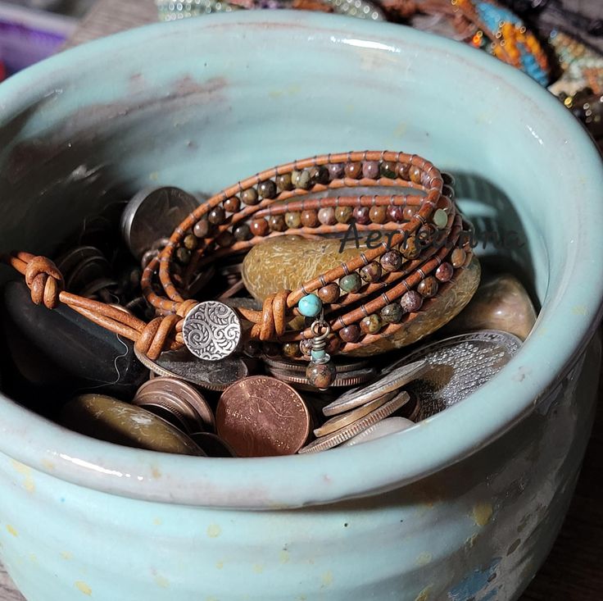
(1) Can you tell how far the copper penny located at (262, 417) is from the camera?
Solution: 268 mm.
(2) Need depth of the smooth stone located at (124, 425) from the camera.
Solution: 253 mm.
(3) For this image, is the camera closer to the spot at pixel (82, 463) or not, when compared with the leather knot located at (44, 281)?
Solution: Yes.
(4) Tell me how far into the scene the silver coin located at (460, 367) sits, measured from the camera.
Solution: 275 mm.
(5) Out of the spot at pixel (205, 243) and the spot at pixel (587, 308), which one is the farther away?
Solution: The spot at pixel (205, 243).
